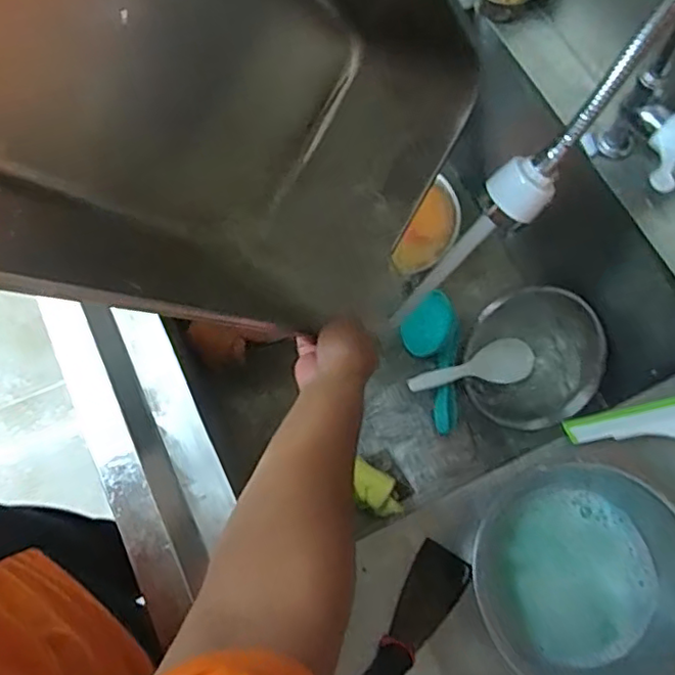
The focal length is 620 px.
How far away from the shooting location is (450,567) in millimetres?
558

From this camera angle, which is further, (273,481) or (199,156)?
(199,156)

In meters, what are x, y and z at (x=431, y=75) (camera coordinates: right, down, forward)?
(0.097, -0.271, 0.644)

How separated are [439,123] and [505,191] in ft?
0.54

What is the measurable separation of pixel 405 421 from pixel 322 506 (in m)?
0.49

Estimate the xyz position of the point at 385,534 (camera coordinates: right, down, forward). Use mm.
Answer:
(43, 179, 565)

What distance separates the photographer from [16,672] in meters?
0.33

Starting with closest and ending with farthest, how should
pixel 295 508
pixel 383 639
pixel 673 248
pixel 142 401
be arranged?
pixel 295 508
pixel 383 639
pixel 142 401
pixel 673 248

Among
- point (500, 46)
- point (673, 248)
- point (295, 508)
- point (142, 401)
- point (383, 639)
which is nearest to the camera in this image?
point (295, 508)

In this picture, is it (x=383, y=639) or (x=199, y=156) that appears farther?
(x=199, y=156)

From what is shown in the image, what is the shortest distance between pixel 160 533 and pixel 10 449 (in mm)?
1046

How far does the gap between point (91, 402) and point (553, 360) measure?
3.475ft

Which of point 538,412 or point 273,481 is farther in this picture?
point 538,412

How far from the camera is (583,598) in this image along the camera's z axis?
53.7 centimetres

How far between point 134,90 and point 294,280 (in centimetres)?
27.8

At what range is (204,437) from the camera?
0.81 meters

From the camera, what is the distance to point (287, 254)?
25.47 inches

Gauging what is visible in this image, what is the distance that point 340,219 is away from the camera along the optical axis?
650 millimetres

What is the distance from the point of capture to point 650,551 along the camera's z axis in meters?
0.54

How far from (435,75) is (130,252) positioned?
1.164ft

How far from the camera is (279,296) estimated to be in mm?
604

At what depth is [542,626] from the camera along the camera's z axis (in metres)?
0.52

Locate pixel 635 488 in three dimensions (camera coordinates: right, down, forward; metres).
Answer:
(0.263, 0.133, 0.550)
